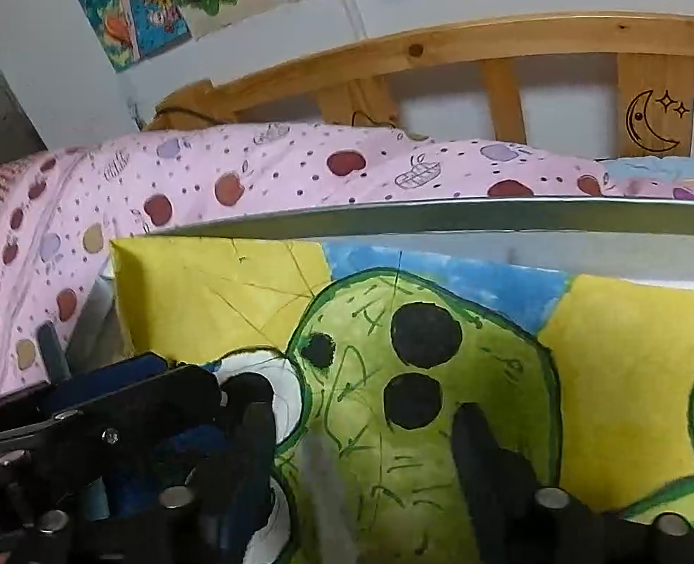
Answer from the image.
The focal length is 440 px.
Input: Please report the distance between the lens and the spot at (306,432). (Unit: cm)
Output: Somewhere near 14.3cm.
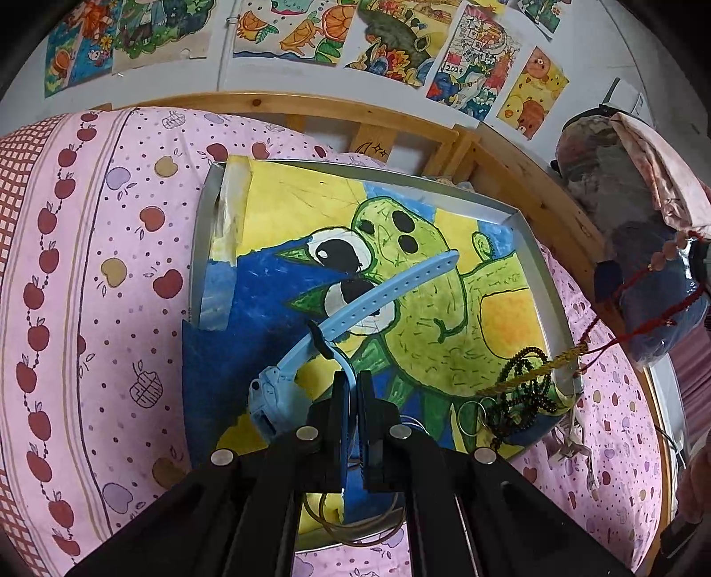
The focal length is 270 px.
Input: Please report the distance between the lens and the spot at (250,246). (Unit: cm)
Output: Somewhere near 18.0cm.
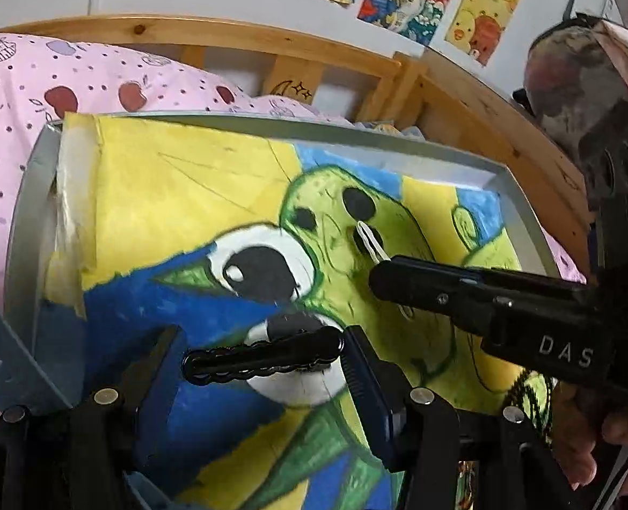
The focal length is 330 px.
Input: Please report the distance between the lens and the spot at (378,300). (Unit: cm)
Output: Somewhere near 17.0cm.
